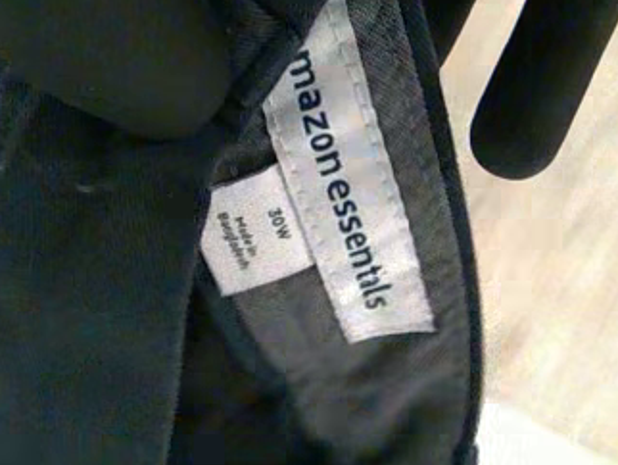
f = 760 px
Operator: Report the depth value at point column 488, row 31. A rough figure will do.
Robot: 68 cm
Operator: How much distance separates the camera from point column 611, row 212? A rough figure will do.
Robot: 66 cm
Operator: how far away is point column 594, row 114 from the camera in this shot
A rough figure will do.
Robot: 66 cm
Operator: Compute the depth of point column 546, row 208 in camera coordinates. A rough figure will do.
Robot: 68 cm
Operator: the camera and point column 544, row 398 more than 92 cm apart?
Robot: No
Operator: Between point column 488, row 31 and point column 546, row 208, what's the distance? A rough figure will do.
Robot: 17 cm
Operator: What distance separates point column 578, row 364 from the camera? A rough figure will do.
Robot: 69 cm
